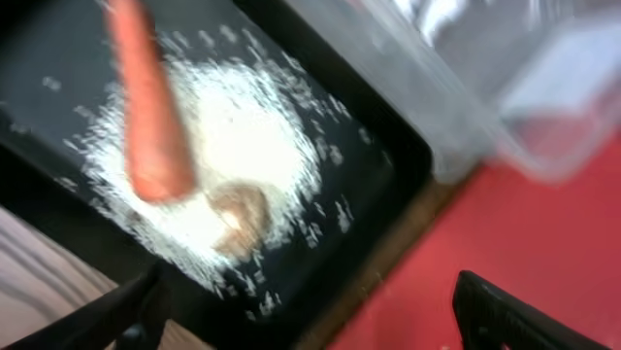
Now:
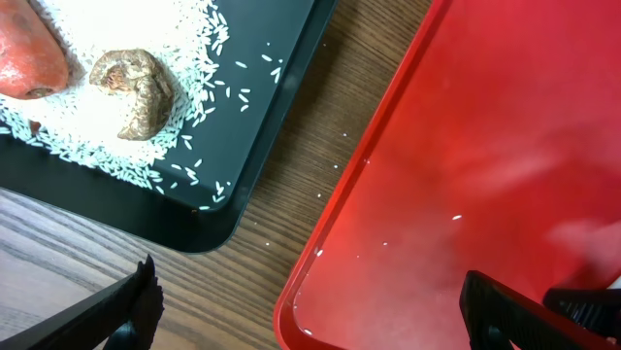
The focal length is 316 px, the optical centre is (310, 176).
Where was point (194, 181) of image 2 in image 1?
[251, 293]
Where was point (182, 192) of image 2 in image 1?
[239, 301]
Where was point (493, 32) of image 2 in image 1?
[500, 233]
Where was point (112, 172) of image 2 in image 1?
[185, 270]
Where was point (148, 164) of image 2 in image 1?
[218, 271]
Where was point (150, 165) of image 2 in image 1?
[220, 272]
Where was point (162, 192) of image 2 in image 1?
[222, 297]
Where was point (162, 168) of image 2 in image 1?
[229, 277]
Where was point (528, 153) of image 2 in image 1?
hidden
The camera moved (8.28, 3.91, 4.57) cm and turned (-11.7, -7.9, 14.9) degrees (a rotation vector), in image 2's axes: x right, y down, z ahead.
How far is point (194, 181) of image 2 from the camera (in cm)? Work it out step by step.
Same point in image 1: (251, 293)
Lens distortion: small
Corrected for the turn = (251, 293) rotated by (11.7, 7.9, -14.9) degrees = (319, 229)
Disparity in x = 319 - 194 = 125 px
Pixels from centre = 319 - 310 = 9 px
Depth = (focal length * move right - pixels from centre * move ahead) / disparity = (316 * 8.28 - 9 * 4.57) / 125 = (2616.48 - 41.13) / 125 = 2575.35 / 125 = 20.6 cm
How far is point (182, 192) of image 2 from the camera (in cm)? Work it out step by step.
Same point in image 1: (239, 301)
Lens distortion: small
Corrected for the turn = (239, 301) rotated by (11.7, 7.9, -14.9) degrees = (310, 238)
Disparity in x = 310 - 182 = 128 px
Pixels from centre = 310 - 310 = 0 px
Depth = (focal length * move right - pixels from centre * move ahead) / disparity = (316 * 8.28 - 0 * 4.57) / 128 = (2616.48 - 0) / 128 = 2616.48 / 128 = 20.4 cm
